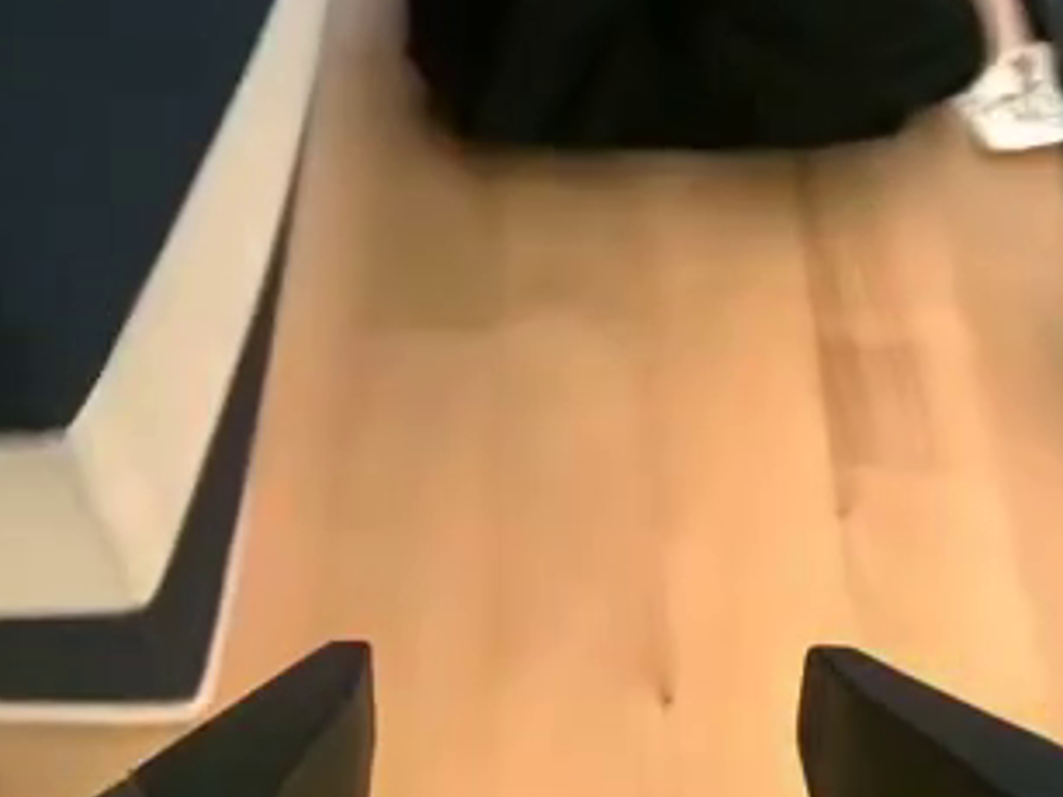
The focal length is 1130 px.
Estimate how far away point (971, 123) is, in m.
0.418
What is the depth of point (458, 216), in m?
0.388
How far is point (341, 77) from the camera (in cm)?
43.1
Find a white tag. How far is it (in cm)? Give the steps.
Position in the image: (1030, 95)
Edge pixels: (978, 137), (1060, 86)
Apparent size = √((1060 - 978)² + (137 - 86)²) = 97 px
True size ≈ 3.7 cm
Distance from the camera = focal length × true size / apparent size = 1130 × 3.7 / 97 = 43.1 cm
